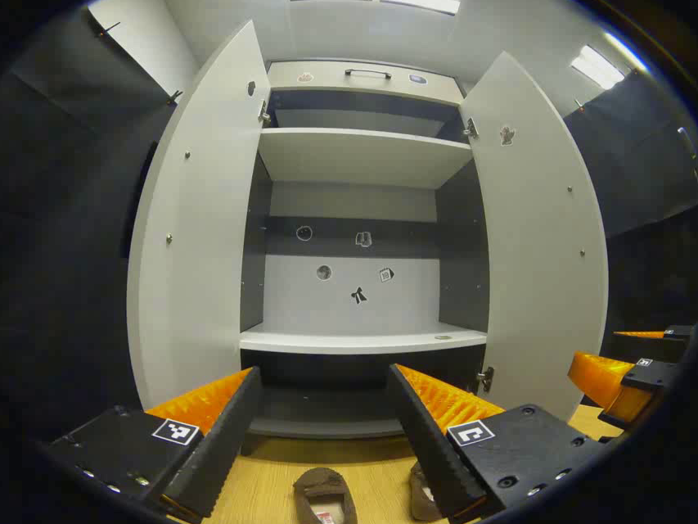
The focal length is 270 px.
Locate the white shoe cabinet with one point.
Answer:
[361,338]

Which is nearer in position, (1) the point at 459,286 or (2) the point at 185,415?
(2) the point at 185,415

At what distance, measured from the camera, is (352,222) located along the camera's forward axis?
711 millimetres

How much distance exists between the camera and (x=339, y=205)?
28.02 inches

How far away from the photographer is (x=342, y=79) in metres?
0.48

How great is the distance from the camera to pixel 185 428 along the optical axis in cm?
6.2

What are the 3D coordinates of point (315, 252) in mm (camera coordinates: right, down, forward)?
(-90, -28, 695)

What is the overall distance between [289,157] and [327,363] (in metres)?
0.57

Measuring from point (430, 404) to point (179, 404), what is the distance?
11.8 cm

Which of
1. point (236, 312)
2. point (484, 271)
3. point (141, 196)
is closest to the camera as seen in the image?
point (141, 196)

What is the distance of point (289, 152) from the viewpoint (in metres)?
0.55

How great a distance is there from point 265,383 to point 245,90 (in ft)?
2.24

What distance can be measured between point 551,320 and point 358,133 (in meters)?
0.51

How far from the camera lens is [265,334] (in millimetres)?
461

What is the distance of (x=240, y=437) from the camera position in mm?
91

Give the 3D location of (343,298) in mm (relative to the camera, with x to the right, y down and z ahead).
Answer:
(-15, 111, 692)

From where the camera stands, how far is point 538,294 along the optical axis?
31.4 centimetres

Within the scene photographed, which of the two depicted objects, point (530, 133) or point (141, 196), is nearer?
point (141, 196)
